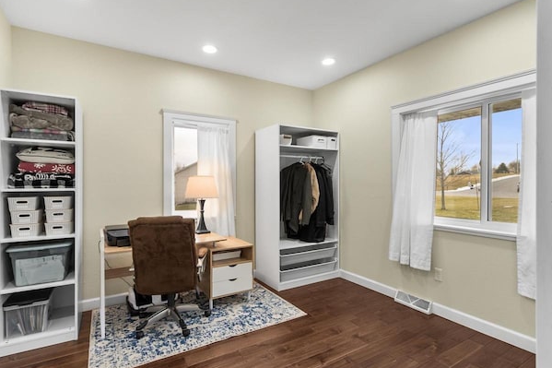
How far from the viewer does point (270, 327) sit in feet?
9.44

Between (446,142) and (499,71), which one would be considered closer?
(499,71)

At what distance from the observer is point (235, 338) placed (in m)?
2.70

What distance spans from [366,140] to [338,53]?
109 cm

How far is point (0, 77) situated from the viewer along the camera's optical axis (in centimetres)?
261

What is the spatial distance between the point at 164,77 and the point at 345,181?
2575 mm

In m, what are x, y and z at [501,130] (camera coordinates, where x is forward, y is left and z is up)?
(2.84, -2.04, 0.48)

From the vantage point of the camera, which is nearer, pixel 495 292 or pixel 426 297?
pixel 495 292

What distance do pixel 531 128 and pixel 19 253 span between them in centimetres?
413

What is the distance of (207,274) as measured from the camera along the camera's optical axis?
3.26 metres

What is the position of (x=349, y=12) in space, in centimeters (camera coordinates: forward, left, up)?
(274, -64, 149)

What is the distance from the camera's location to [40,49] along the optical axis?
9.93 feet

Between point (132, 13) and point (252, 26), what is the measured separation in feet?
3.44

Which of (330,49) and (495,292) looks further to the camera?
(330,49)

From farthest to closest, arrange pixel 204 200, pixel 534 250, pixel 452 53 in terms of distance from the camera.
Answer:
pixel 204 200
pixel 452 53
pixel 534 250

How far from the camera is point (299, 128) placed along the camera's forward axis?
13.1ft

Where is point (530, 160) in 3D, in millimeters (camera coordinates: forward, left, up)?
(2435, -1973, 186)

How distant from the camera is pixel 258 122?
434 cm

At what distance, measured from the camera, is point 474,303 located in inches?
112

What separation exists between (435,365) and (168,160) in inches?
126

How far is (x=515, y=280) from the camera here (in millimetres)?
2568

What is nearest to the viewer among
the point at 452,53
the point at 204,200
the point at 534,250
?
the point at 534,250

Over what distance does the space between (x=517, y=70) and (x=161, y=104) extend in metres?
3.45
